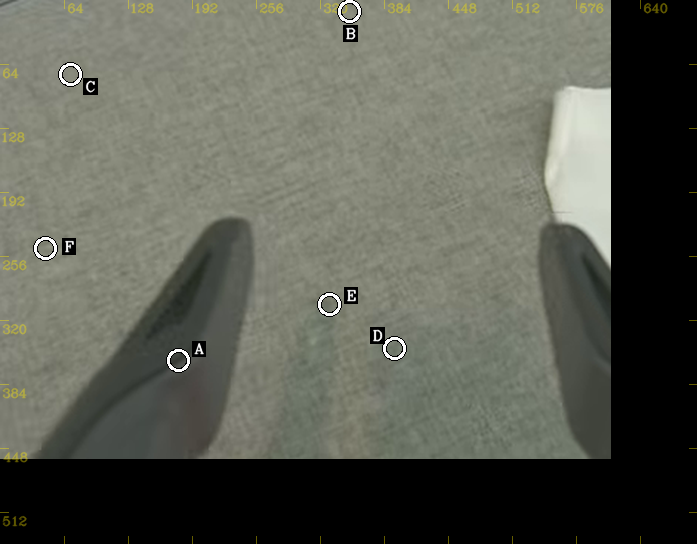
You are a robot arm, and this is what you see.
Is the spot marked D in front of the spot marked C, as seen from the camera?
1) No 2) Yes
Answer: 2
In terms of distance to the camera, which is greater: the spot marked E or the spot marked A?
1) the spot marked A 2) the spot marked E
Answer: 2
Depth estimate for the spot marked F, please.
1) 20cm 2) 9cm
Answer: 1
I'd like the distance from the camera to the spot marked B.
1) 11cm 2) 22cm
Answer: 2
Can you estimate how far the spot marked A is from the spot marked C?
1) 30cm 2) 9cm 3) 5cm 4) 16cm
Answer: 4
